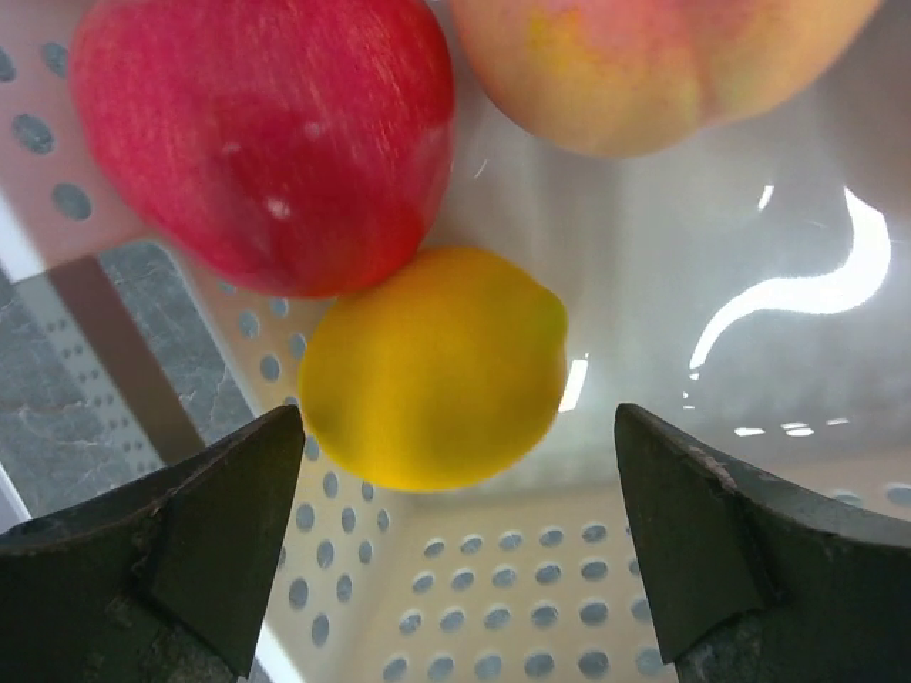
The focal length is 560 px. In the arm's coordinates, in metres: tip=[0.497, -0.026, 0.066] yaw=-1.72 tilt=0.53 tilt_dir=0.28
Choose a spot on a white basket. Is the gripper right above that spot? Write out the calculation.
White basket: pixel (656, 248)
Going straight down, the gripper lands at: (455, 412)
Gap right in the picture: about 0.051 m
Gap up in the picture: about 0.038 m
Picture right, in the arm's axes = (cos(yaw), sin(yaw)) = (cos(-1.72), sin(-1.72)) = (-0.149, -0.989)
Picture up, in the arm's axes = (-sin(yaw), cos(yaw)) = (0.989, -0.149)
Move = gap right * picture right + gap up * picture up = 0.051 * (-0.149, -0.989) + 0.038 * (0.989, -0.149) = (0.030, -0.056) m
New position = tip + move = (0.497, -0.026) + (0.030, -0.056) = (0.527, -0.082) m
Distance to move = sqrt(0.030^2 + (-0.056)^2) = 0.064 m
Lined up (within 0.02 m)? 0.064 >= 0.02, so no
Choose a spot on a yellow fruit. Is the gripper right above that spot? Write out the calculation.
Yellow fruit: pixel (434, 369)
Going straight down, the gripper lands at: (455, 412)
Gap right in the picture: about 0.000 m
Gap up in the picture: about 0.020 m
Picture right, in the arm's axes = (cos(yaw), sin(yaw)) = (cos(-1.72), sin(-1.72)) = (-0.149, -0.989)
Picture up, in the arm's axes = (-sin(yaw), cos(yaw)) = (0.989, -0.149)
Move = gap right * picture right + gap up * picture up = 0.000 * (-0.149, -0.989) + 0.020 * (0.989, -0.149) = (0.020, -0.003) m
New position = tip + move = (0.497, -0.026) + (0.020, -0.003) = (0.517, -0.029) m
Distance to move = sqrt(0.020^2 + (-0.003)^2) = 0.02022 m
Lined up (within 0.02 m)? 0.02022 >= 0.02, so no
